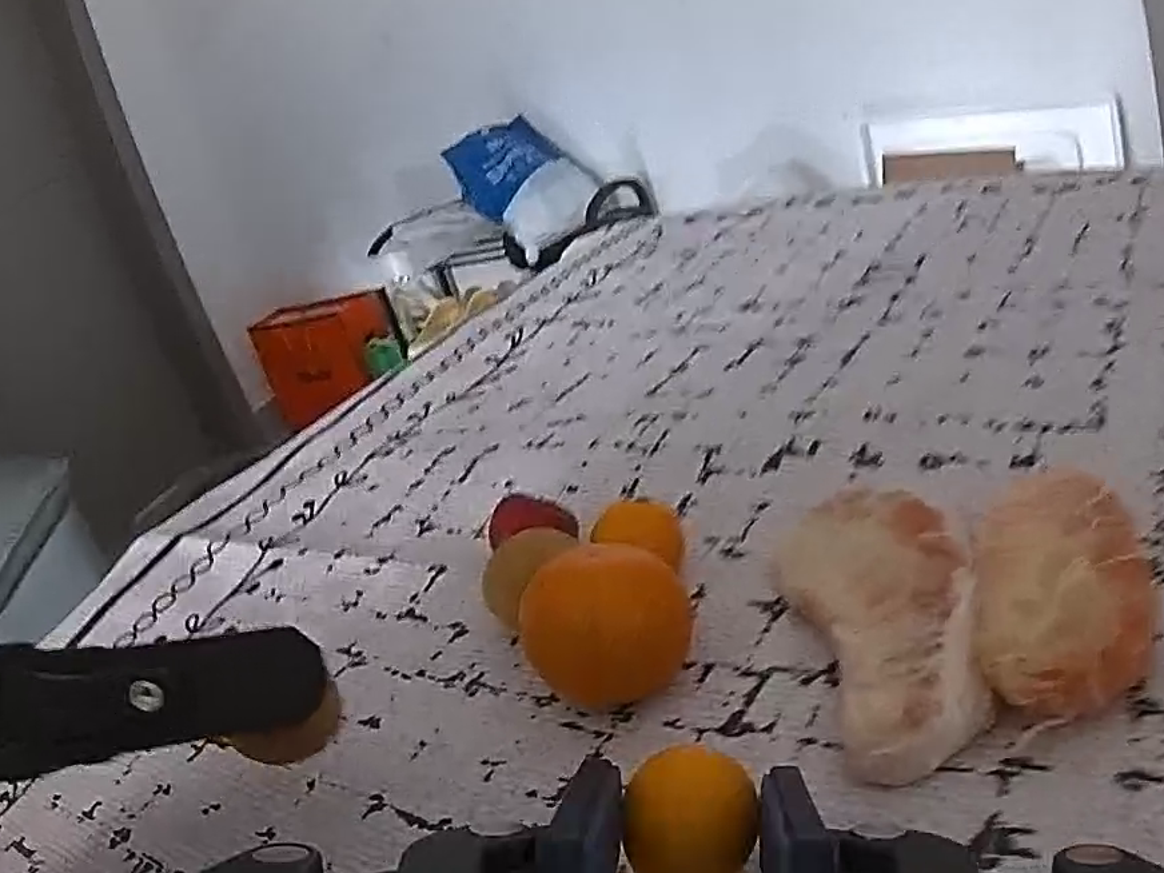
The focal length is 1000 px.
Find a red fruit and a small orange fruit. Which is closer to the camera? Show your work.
Red fruit: at (517, 513), depth ≈ 27.0 cm
Small orange fruit: at (605, 614), depth ≈ 20.9 cm
Depths: 20.9 < 27.0
Closer: small orange fruit
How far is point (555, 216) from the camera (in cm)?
184.7
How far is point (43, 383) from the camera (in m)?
2.139
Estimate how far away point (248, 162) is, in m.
2.324
